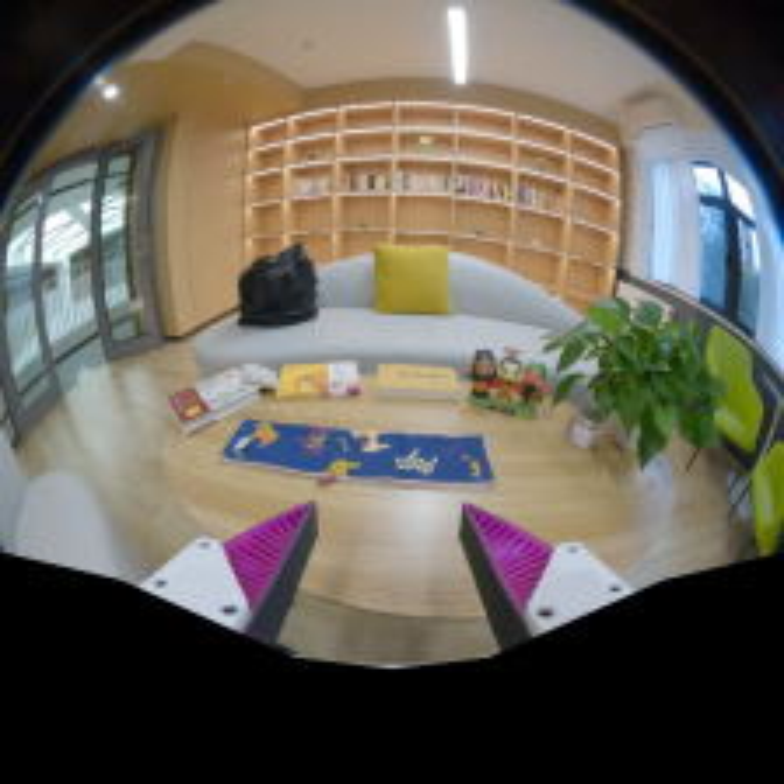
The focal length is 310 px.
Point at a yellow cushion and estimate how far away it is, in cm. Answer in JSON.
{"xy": [414, 281], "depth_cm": 148.4}
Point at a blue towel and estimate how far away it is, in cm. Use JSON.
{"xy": [358, 453], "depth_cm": 54.0}
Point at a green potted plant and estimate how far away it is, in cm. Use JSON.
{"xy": [645, 369], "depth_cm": 41.2}
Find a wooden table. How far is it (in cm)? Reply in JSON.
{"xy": [386, 551], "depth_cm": 37.6}
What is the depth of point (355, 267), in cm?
156.4
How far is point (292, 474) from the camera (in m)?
0.489
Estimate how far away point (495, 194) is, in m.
2.404
